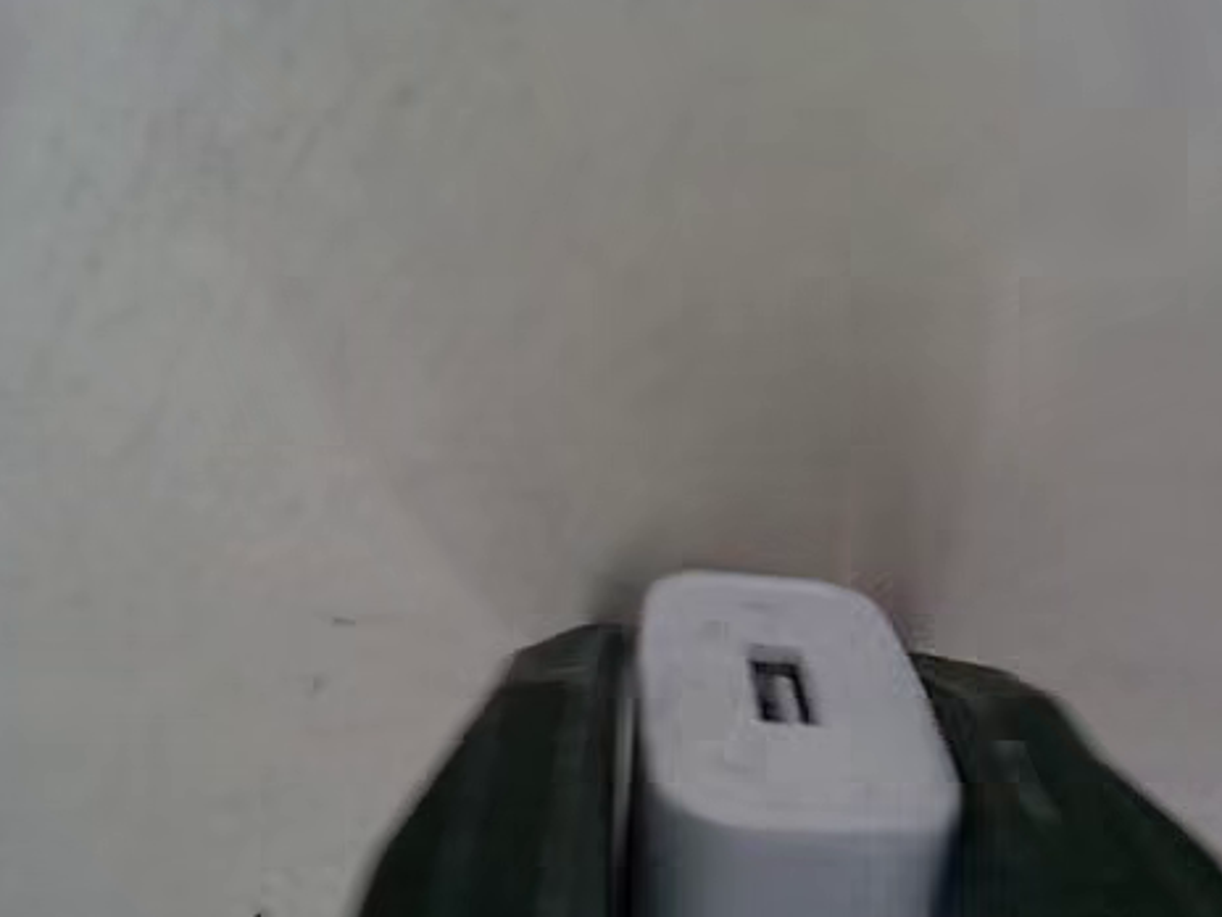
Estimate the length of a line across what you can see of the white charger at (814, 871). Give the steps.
Real span ≈ 2.3 cm
Edges: (633, 867), (938, 875)
Apparent span = √((938 − 633)² + (875 − 867)²) = 305 px
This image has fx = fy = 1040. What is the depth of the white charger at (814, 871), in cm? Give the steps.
Distance = focal length × real span ÷ apparent span = 1040 × 2.3 ÷ 305 = 7.8 cm
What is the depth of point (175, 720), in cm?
10.8
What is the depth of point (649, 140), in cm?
8.1
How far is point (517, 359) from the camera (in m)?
0.089
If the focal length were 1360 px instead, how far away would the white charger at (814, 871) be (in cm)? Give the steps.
Distance = focal length × real span ÷ apparent span = 1360 × 2.3 ÷ 305 = 10.3 cm
